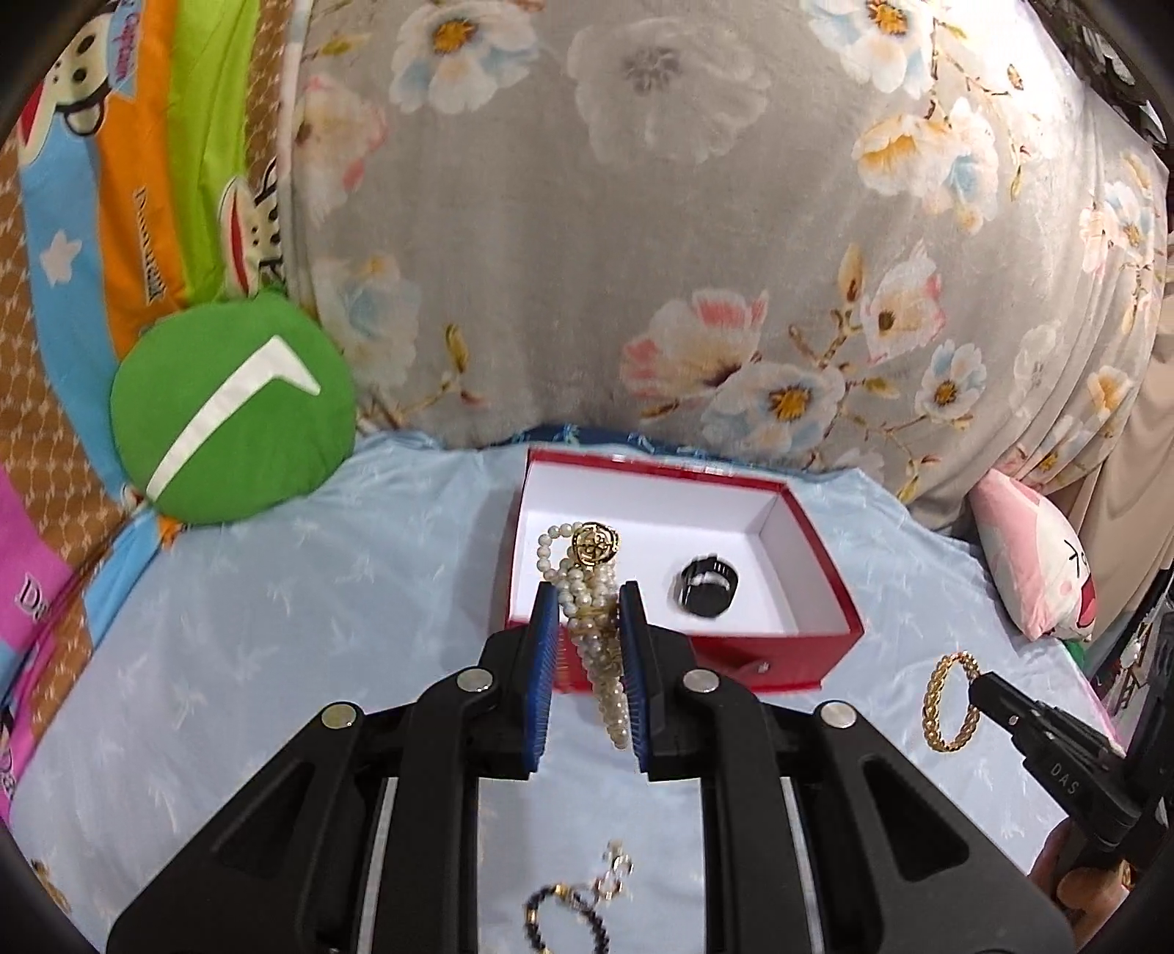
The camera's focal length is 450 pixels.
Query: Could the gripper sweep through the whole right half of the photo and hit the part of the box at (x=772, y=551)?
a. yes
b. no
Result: a
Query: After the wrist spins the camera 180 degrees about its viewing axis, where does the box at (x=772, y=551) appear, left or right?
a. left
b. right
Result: a
